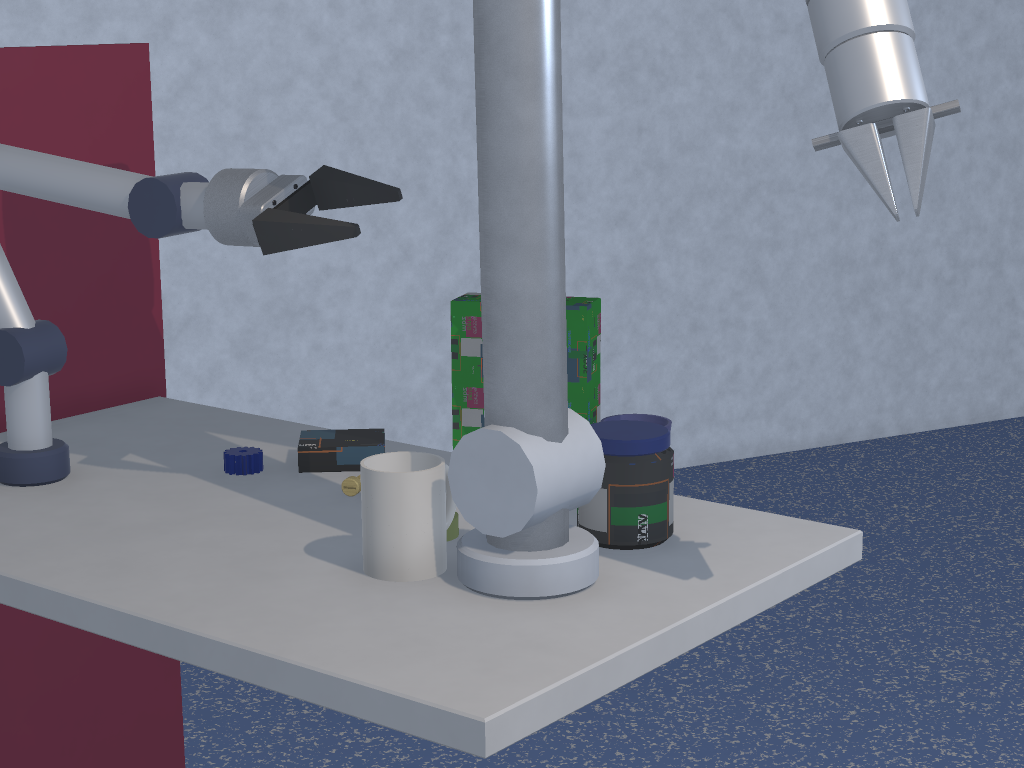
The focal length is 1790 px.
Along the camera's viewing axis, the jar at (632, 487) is 5.2 ft out.
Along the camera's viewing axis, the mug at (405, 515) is 5.0 ft out.
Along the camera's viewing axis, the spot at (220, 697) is 11.7 ft out.
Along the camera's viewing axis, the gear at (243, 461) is 6.1 ft out.
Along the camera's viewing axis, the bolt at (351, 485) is 5.9 ft out.
